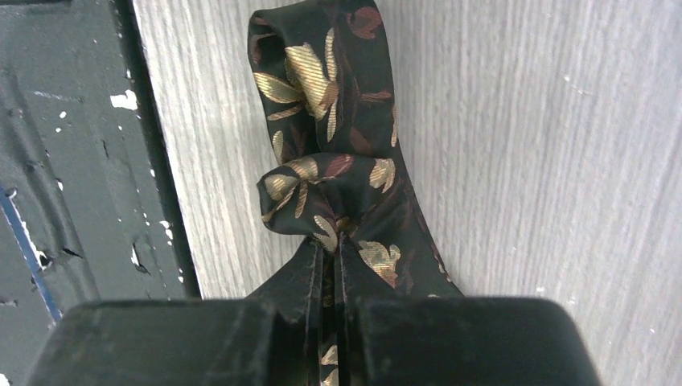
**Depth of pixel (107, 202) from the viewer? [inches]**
5.7 in

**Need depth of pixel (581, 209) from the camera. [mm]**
168 mm

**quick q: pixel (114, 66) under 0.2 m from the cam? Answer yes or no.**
yes

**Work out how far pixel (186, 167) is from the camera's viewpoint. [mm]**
143 mm

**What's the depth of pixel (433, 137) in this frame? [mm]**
148 mm

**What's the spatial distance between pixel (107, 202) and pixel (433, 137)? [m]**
0.140 m

